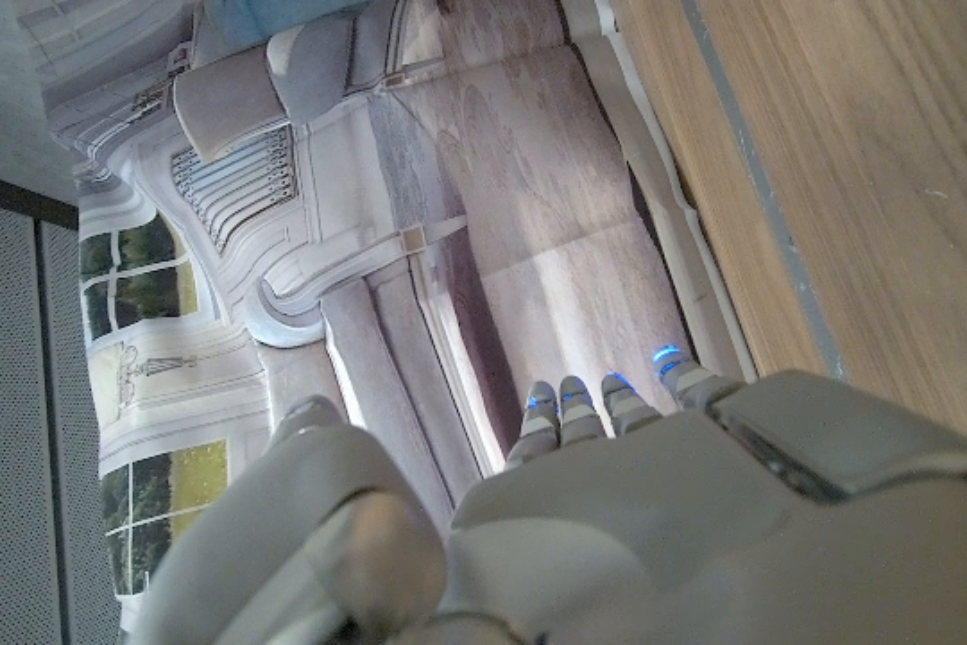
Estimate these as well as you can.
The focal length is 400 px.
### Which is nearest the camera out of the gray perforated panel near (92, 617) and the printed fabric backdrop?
the printed fabric backdrop

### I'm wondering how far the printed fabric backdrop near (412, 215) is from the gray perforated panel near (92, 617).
1366 millimetres

